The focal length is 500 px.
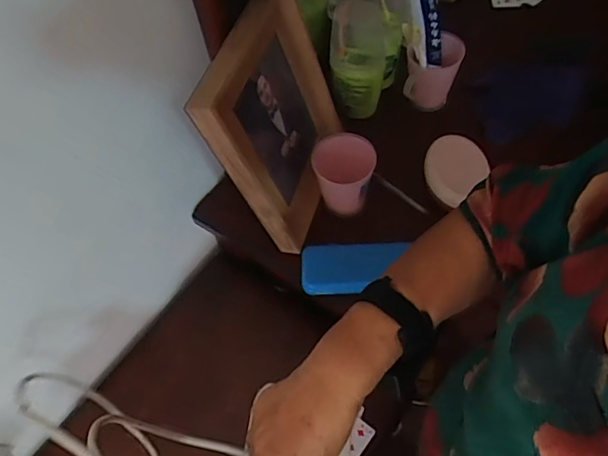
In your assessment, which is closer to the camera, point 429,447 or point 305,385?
point 305,385

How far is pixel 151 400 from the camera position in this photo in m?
0.922

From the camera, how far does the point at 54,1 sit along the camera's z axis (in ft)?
2.304

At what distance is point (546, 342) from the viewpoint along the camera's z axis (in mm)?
314

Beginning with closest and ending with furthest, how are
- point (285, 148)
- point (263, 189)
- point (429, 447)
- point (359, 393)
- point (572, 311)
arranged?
1. point (572, 311)
2. point (359, 393)
3. point (429, 447)
4. point (263, 189)
5. point (285, 148)

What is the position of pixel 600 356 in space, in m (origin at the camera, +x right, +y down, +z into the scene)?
(0.162, 0.070, 0.268)

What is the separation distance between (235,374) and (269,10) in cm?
68.4

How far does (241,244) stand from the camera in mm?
833

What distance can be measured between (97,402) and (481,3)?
98.0 cm

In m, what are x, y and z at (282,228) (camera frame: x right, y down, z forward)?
(-0.030, 0.001, 0.707)

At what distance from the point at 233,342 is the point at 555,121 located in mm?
811

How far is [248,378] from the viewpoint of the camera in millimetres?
1022

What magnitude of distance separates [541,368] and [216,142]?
0.413 m

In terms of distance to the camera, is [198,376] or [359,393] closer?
[359,393]

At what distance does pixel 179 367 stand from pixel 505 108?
2.614 feet

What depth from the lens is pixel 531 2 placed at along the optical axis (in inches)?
39.47

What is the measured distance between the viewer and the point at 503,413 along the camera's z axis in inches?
12.96

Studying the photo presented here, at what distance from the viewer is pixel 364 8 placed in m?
0.726

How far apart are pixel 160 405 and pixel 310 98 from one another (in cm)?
61.9

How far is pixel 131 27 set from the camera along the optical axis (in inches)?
26.78

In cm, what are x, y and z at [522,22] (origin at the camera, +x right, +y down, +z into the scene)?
(45.6, -42.8, 102.6)

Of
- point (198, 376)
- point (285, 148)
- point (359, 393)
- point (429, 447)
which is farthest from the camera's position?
point (198, 376)

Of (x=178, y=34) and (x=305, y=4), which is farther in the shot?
(x=305, y=4)
